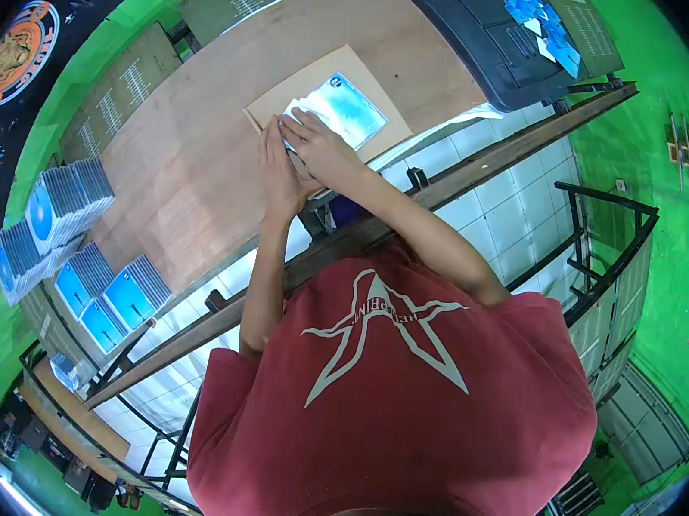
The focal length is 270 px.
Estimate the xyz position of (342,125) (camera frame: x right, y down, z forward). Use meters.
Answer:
(-0.003, -0.210, 0.384)

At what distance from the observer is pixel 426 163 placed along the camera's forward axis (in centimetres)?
122.3

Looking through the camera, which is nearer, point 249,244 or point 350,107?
point 350,107

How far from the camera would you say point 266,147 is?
1.258 ft

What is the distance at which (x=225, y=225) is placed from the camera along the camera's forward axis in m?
0.49

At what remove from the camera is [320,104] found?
1.226 feet

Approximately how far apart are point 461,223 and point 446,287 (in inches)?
50.38

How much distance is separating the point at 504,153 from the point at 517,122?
1.15 m

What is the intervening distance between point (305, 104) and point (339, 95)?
0.186ft

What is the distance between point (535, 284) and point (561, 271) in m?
0.39

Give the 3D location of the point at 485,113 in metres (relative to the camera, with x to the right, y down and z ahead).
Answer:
(0.307, -0.316, 0.454)

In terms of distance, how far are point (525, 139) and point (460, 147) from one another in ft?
2.75

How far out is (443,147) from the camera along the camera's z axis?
3.925 feet

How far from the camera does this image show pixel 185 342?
1.858ft

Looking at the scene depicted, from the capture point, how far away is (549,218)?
1.42m

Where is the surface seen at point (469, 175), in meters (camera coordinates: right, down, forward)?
(0.258, -0.170, 0.485)

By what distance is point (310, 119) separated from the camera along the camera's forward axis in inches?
14.07

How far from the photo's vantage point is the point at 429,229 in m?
0.36

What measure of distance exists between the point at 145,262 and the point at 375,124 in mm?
560
